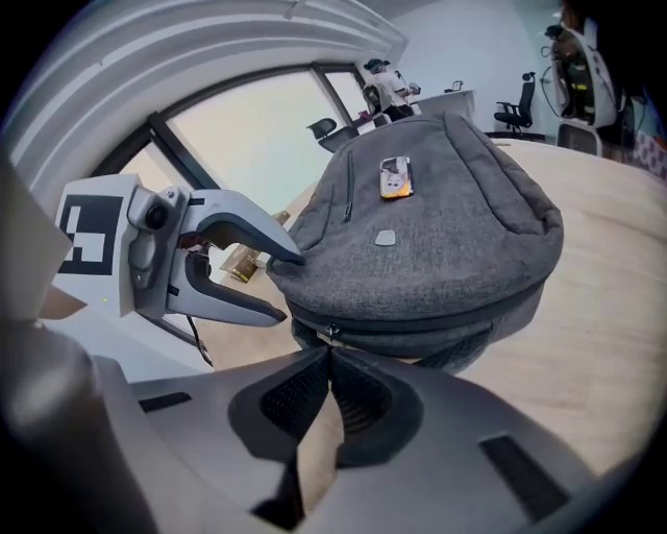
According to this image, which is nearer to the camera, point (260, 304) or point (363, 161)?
point (260, 304)

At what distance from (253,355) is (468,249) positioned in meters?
0.265

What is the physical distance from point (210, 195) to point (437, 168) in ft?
0.842

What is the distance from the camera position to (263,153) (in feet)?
3.115

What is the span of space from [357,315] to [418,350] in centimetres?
4.9

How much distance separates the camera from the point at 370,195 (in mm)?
212

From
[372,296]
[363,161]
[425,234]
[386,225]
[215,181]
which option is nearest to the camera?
[372,296]

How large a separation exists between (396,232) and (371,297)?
0.272 ft

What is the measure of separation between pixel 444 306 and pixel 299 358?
0.301 ft

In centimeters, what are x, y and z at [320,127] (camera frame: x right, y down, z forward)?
(-11.3, -127.1, 110.9)

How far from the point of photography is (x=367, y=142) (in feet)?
0.777

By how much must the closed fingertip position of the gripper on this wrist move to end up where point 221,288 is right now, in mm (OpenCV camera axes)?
(-81, -40, 2)

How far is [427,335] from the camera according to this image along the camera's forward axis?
0.288 feet

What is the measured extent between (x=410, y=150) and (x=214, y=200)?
26.7 cm

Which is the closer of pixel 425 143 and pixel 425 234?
pixel 425 234

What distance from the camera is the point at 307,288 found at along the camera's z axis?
0.126 m

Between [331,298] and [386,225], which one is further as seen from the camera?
[386,225]

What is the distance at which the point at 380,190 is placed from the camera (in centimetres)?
20.1

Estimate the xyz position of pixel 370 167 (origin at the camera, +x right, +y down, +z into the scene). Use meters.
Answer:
(0.060, -0.166, 0.222)

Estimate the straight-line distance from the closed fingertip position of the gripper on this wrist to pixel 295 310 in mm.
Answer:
39

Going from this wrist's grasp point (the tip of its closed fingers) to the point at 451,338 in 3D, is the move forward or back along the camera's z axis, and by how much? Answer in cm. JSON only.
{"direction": "back", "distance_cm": 2.4}

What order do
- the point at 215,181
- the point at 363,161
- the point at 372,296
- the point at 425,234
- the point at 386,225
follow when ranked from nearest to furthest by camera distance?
the point at 372,296, the point at 425,234, the point at 386,225, the point at 363,161, the point at 215,181

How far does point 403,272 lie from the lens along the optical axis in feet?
0.366

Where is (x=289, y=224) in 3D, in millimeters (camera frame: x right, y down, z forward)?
(-108, -114, 371)

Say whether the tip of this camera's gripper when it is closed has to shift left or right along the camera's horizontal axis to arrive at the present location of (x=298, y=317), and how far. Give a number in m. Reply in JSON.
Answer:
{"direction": "left", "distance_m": 0.022}

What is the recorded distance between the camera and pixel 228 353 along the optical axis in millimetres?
216

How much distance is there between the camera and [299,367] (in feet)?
0.248
